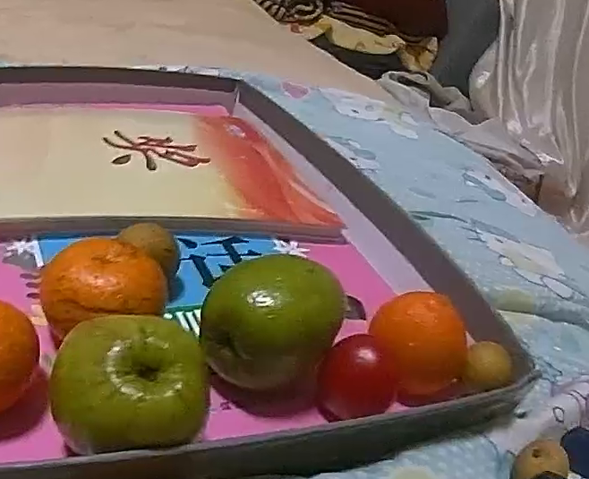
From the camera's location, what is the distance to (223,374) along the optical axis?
0.557ft

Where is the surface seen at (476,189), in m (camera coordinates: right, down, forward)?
(0.167, -0.054, 0.488)

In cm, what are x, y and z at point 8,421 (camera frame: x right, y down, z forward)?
(-8.2, 5.0, 13.6)

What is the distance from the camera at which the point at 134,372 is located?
0.384 ft

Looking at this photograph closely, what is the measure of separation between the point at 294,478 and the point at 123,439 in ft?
0.173

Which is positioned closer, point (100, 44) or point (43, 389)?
point (43, 389)

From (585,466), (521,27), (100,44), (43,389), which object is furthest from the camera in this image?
(521,27)

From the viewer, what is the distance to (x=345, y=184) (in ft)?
1.065

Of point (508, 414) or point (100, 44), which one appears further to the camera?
point (100, 44)

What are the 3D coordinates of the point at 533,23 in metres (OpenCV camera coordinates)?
(0.833, -0.779, 1.654)

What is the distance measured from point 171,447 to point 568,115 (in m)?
1.796

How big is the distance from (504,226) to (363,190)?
0.182 meters

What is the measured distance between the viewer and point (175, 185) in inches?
10.66

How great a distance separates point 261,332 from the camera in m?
0.162

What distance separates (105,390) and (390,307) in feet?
0.404

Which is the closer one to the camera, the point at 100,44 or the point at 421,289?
the point at 421,289

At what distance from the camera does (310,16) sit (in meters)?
1.580

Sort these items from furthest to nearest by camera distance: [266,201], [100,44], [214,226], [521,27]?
1. [521,27]
2. [100,44]
3. [266,201]
4. [214,226]

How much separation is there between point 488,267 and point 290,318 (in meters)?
0.202

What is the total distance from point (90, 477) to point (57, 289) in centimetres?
6.7

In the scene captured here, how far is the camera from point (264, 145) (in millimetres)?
360

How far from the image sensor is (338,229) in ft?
0.963

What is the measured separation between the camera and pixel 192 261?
0.235m
